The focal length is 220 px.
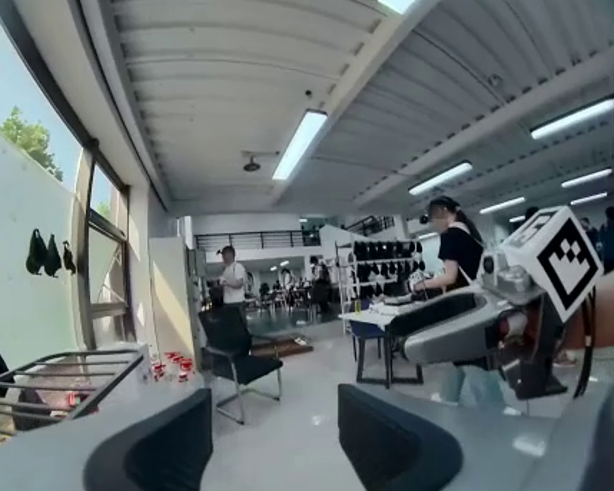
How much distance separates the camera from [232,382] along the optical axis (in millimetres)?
2048

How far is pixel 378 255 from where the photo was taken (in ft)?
13.891

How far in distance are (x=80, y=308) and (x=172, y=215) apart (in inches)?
102.61

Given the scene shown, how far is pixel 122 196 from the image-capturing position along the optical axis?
2.017 metres

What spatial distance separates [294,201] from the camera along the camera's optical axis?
4.185 m

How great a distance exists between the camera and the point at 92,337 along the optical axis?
1.010 meters

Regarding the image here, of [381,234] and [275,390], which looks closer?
[275,390]

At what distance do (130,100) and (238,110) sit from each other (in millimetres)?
978

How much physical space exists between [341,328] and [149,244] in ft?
11.726

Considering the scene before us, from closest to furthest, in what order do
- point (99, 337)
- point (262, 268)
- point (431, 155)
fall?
1. point (99, 337)
2. point (431, 155)
3. point (262, 268)

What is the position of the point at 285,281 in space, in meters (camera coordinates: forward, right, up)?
(4.739, -0.467, -0.790)

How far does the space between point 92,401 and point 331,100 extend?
2.508 metres

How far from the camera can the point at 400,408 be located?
0.187 feet

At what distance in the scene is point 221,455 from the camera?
908mm

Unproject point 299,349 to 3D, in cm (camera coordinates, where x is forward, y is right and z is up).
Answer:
(315.1, -7.8, -163.8)

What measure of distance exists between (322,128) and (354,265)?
8.574 ft

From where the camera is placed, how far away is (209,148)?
7.806 feet

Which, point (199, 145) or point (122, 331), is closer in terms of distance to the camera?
point (122, 331)

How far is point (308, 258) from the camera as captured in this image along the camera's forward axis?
5027mm

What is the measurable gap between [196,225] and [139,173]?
2.480 m

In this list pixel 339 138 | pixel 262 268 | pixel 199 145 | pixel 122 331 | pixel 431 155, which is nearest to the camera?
pixel 122 331

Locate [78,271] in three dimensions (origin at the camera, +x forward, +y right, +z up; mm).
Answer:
(1038, -1630, -113)

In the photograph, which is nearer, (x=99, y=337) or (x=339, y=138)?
(x=99, y=337)
